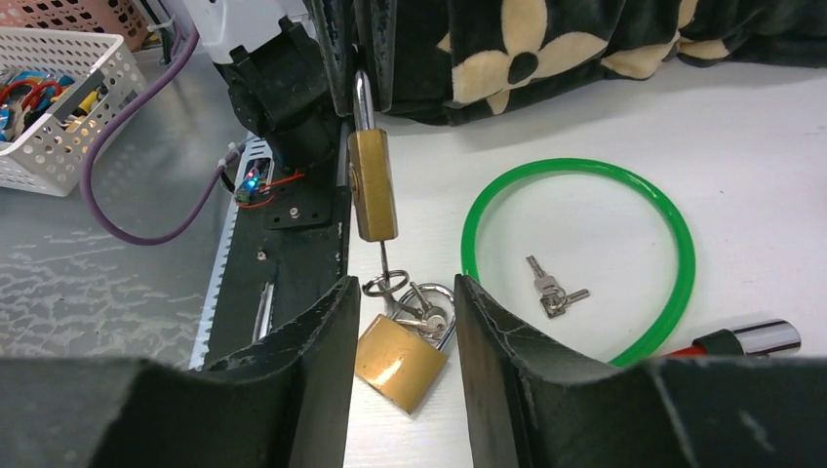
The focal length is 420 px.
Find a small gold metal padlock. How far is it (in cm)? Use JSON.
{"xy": [400, 363], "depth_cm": 31.8}
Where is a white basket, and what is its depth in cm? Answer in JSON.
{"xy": [47, 49], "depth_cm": 57.7}
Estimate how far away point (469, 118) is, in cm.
46.3
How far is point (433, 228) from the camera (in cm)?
40.1
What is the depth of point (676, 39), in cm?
42.6
